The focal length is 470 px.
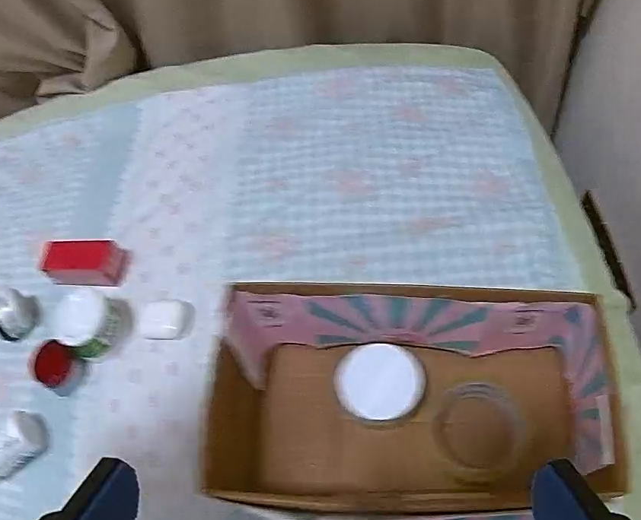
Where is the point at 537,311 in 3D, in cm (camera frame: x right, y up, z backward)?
(18.1, -3.9, -36.0)

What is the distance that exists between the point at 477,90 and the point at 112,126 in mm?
567

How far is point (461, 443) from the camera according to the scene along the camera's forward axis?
0.373 m

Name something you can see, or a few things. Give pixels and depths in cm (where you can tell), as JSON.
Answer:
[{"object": "white-lidded green jar", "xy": [85, 317], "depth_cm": 43.8}, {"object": "clear tape roll", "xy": [479, 430]}, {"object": "red-lidded jar", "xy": [57, 364], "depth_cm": 42.7}, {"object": "small dark-and-white bottle", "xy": [13, 314], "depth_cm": 46.6}, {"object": "white tube", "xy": [7, 446], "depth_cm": 37.3}, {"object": "white case", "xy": [164, 320], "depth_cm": 46.8}]

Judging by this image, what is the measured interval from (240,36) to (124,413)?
2.278 ft

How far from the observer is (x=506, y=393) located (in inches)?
14.43

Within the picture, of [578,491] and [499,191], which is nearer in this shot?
[578,491]

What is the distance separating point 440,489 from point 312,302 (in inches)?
7.65

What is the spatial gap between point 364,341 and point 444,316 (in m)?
0.083

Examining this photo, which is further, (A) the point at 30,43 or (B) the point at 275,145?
(A) the point at 30,43

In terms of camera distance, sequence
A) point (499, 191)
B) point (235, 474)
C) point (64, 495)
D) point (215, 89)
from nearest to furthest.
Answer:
point (235, 474) < point (64, 495) < point (499, 191) < point (215, 89)

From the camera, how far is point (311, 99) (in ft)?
2.146

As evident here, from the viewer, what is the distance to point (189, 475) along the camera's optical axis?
38.5 cm

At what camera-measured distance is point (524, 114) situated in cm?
61.6

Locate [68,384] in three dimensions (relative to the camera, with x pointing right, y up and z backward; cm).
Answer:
(-27.2, -12.4, -43.5)

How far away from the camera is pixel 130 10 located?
0.713 metres

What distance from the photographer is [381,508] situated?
27.5cm

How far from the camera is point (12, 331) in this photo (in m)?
0.469
